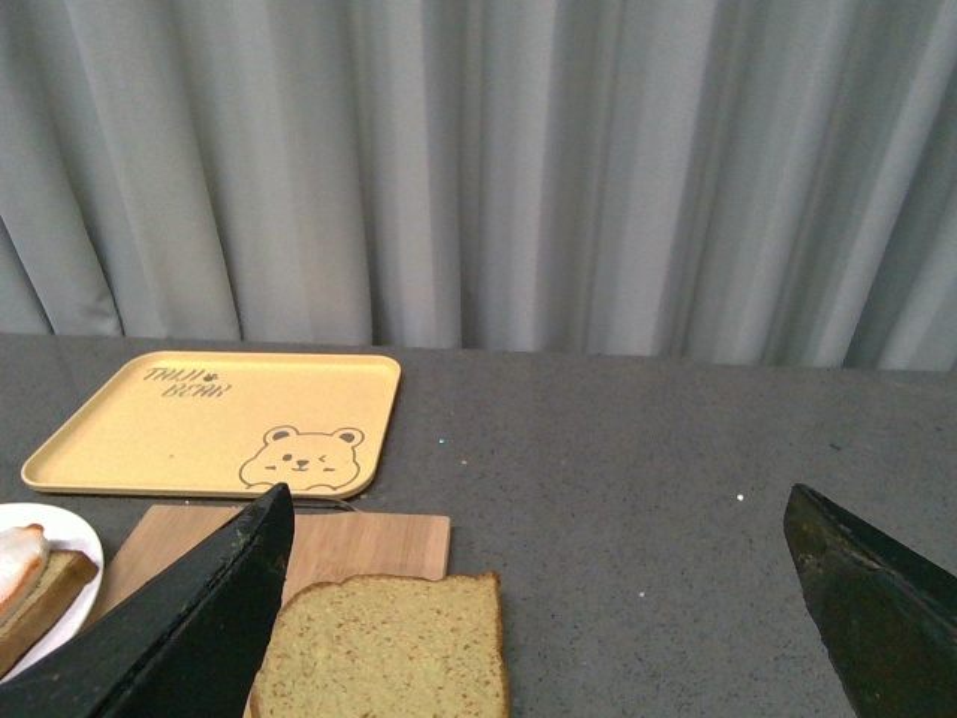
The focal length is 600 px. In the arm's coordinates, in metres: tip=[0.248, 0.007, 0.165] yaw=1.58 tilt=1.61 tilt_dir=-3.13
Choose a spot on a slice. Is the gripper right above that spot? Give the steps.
Slice: pixel (68, 572)
Spot straight below the gripper: below the picture
Offset right in the picture ≈ -0.280 m
Offset up in the picture ≈ 0.196 m
Picture right, in the arm's axes = (cos(yaw), sin(yaw)) = (cos(1.58), sin(1.58)) = (-0.009, 1.000)
Picture up, in the arm's axes = (-sin(yaw), cos(yaw)) = (-1.000, -0.009)
Move = offset right × picture right + offset up × picture up = -0.280 × (-0.009, 1.000) + 0.196 × (-1.000, -0.009) = (-0.193, -0.282) m
New position = tip + move = (0.248, 0.007) + (-0.193, -0.282) = (0.055, -0.275) m
Distance to move = √((-0.193)² + (-0.282)²) = 0.342 m
Lined up (within 0.02 m)? 0.342 ≥ 0.02, so no
